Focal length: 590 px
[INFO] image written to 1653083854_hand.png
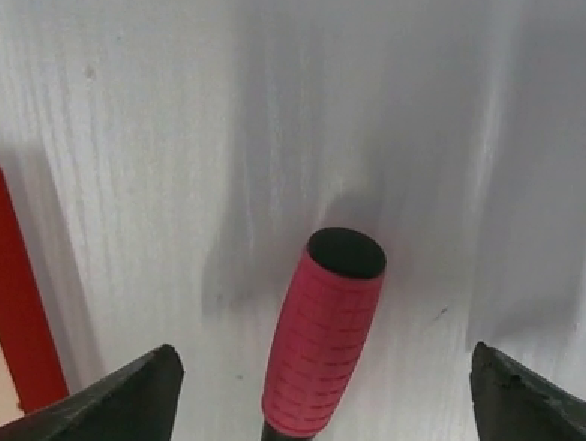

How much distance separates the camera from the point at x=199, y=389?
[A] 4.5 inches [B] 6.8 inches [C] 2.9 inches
B

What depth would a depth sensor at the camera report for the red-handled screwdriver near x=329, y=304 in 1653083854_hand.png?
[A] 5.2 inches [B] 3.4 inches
A

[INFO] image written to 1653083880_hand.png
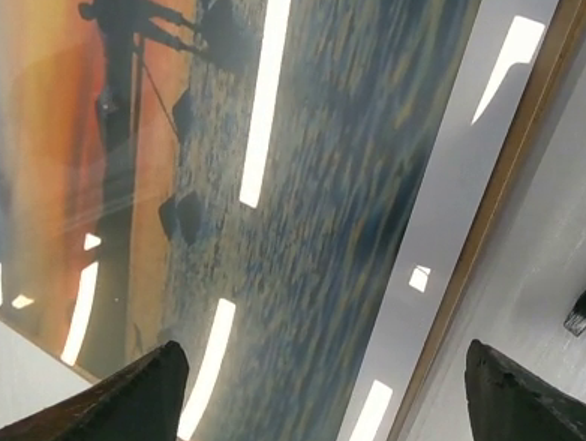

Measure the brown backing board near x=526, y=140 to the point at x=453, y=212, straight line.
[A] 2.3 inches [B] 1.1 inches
B

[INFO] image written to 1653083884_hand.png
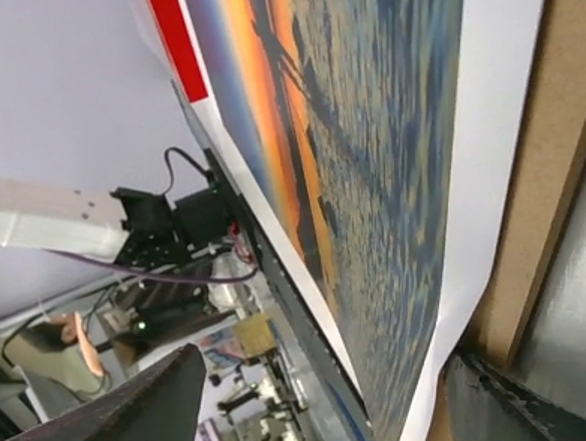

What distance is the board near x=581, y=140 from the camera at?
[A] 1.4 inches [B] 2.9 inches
B

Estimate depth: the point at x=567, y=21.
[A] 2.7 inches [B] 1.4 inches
A

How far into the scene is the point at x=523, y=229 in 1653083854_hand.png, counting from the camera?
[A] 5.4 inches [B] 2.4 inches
A

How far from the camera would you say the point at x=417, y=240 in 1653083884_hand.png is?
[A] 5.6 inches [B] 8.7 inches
A

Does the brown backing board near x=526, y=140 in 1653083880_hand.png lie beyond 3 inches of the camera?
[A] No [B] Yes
B

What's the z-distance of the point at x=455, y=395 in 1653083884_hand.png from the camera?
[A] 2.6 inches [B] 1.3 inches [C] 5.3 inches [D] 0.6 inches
C

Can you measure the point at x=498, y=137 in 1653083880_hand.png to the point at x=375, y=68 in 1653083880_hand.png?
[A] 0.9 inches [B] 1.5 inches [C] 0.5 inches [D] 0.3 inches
B

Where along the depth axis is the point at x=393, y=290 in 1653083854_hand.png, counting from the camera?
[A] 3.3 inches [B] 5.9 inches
B

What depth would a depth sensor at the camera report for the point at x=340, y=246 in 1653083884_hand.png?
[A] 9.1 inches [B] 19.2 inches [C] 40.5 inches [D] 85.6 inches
A

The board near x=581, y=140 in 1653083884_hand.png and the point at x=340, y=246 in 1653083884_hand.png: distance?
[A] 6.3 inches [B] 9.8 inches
A

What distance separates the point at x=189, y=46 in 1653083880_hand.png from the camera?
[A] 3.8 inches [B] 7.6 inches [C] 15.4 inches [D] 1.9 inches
B

